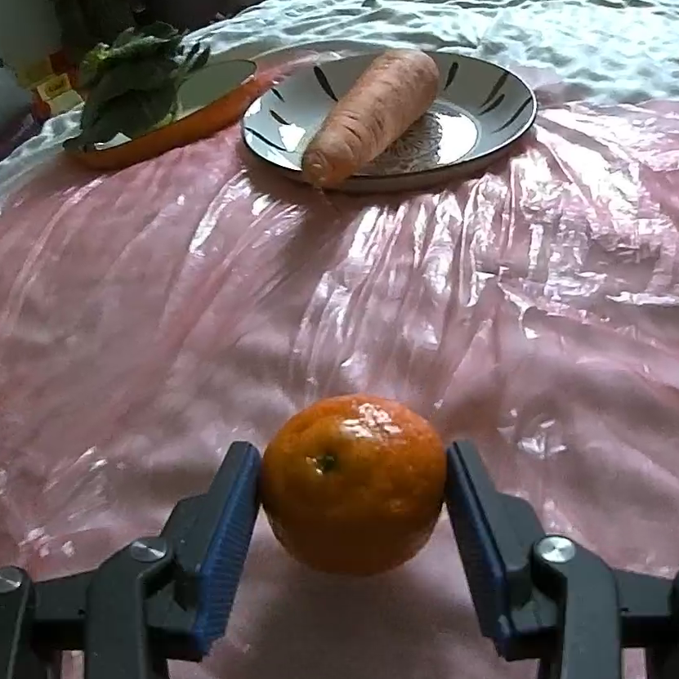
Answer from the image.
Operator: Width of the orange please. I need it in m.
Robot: 0.04 metres.
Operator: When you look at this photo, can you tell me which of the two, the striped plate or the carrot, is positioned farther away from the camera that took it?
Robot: The striped plate.
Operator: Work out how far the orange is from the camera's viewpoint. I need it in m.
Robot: 0.10 metres.
